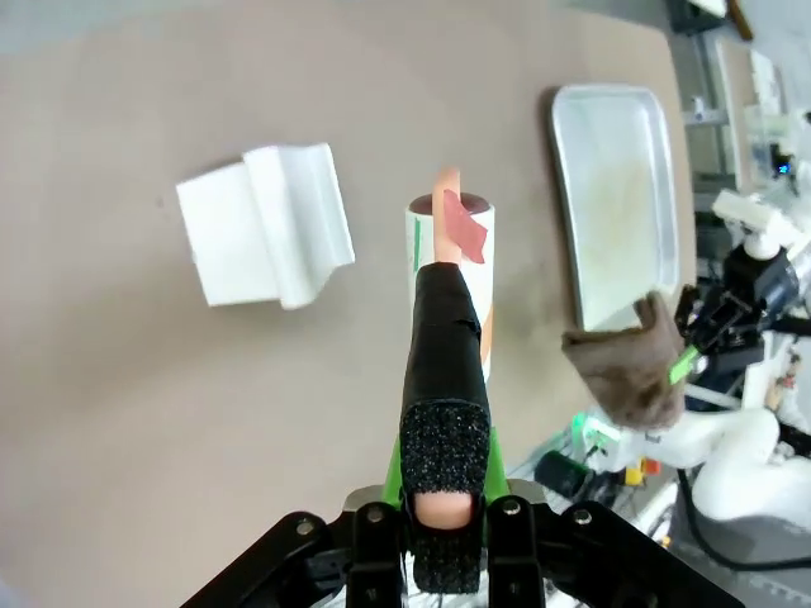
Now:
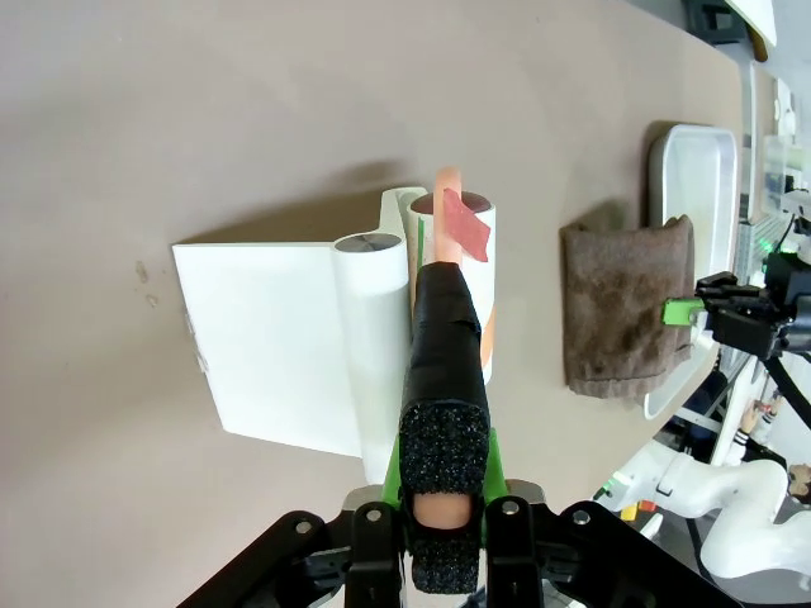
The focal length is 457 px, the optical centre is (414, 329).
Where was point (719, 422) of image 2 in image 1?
[738, 398]
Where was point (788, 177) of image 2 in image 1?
[773, 145]
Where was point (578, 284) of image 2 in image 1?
hidden
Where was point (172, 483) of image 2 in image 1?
[170, 345]
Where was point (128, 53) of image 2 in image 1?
[143, 86]
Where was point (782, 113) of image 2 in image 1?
[764, 85]
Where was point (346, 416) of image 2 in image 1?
[266, 268]
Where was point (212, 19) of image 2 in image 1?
[187, 63]
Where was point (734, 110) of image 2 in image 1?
[662, 74]
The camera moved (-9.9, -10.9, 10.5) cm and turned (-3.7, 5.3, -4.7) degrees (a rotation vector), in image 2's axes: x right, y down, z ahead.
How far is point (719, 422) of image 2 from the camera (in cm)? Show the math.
Match in image 1: (738, 398)
Lens distortion: too large to triangulate
Depth: about 172.2 cm
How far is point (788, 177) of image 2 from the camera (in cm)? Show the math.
Match in image 1: (773, 145)
Lens distortion: too large to triangulate
Depth: about 126.8 cm
